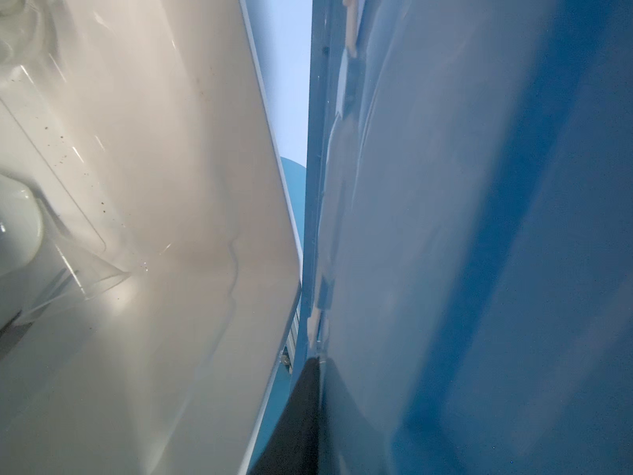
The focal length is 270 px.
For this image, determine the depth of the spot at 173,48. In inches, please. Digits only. 7.3
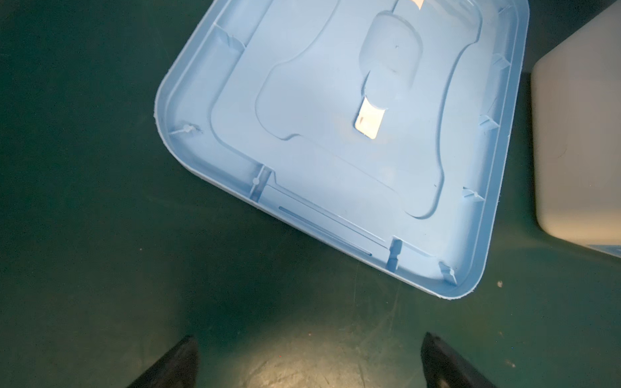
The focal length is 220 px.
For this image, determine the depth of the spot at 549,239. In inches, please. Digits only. 8.5
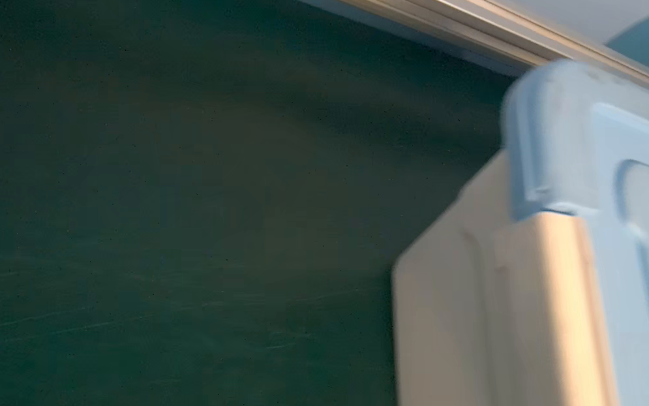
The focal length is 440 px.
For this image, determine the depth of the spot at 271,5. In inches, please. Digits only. 14.2
